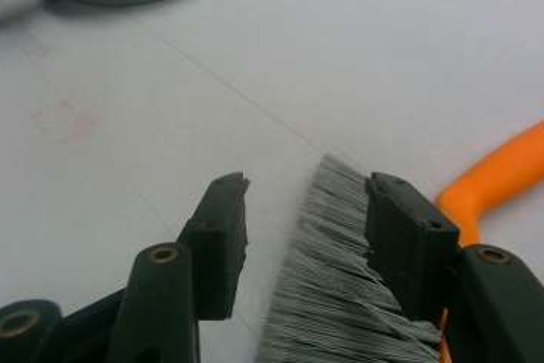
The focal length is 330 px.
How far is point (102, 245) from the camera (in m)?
0.17
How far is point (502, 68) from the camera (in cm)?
22.8
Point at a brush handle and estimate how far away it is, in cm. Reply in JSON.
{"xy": [532, 155], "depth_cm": 16.4}
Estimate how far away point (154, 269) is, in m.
0.06
